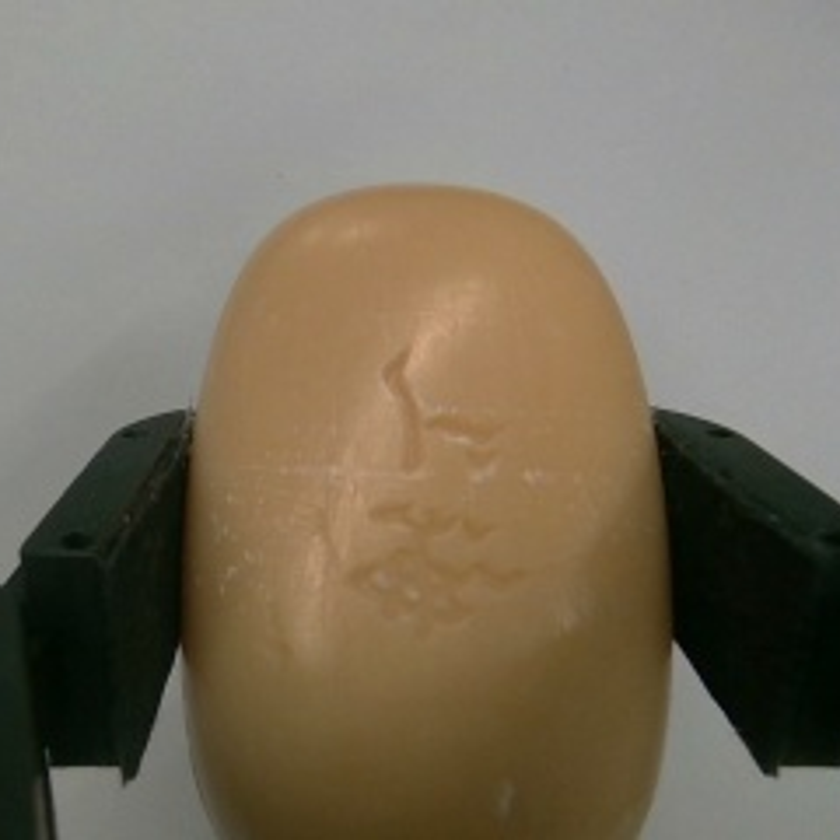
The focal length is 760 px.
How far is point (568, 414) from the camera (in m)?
0.083
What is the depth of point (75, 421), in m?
0.174
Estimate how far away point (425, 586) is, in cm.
7.5
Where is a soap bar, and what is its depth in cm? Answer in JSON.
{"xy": [425, 607], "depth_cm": 7.5}
